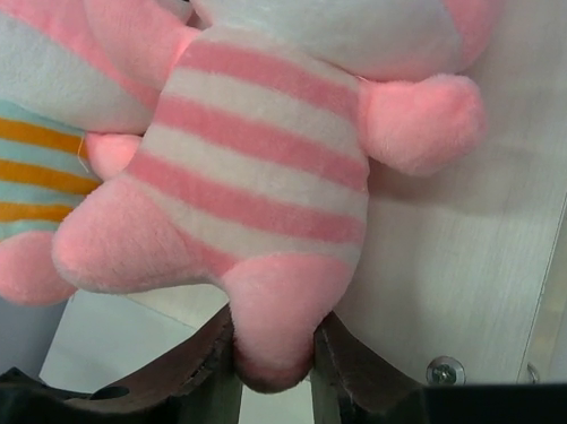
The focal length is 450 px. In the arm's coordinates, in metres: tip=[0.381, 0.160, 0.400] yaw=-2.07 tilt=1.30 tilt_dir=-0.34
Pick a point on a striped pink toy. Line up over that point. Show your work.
Striped pink toy: pixel (315, 75)
Where the gripper would land: (277, 305)
Gap right in the picture ≈ 0.038 m
Gap up in the picture ≈ 0.047 m
Picture right, in the arm's axes = (cos(yaw), sin(yaw)) = (cos(-2.07), sin(-2.07)) = (-0.479, -0.878)
Picture up, in the arm's axes = (-sin(yaw), cos(yaw)) = (0.878, -0.479)
Move = gap right × picture right + gap up × picture up = 0.038 × (-0.479, -0.878) + 0.047 × (0.878, -0.479) = (0.023, -0.056) m
Target = tip + move = (0.381, 0.160) + (0.023, -0.056) = (0.404, 0.104) m
Length of the move = √(0.023² + (-0.056)²) = 0.061 m
Lined up before the move (within 0.02 m)? 0.061 ≥ 0.02, so no
